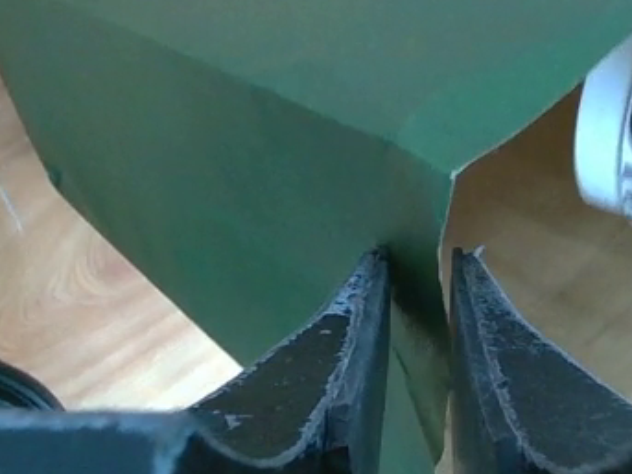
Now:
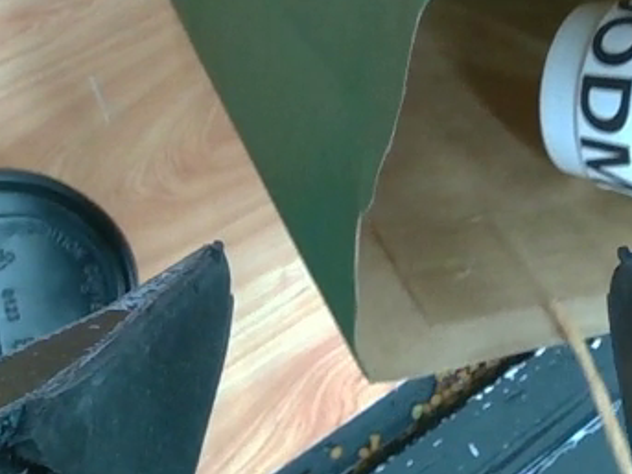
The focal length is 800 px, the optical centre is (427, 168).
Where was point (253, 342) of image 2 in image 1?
hidden
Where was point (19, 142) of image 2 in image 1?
out of view
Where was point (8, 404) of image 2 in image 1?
on the gripper
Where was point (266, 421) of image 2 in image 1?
out of view
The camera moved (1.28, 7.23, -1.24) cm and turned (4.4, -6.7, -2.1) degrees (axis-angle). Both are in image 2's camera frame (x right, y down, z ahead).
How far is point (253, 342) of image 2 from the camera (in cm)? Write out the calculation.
In image 1: hidden, so can't triangulate
Depth ≈ 41.4 cm
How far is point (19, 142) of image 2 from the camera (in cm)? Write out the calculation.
In image 1: out of view, so can't triangulate
Depth ≈ 36.4 cm
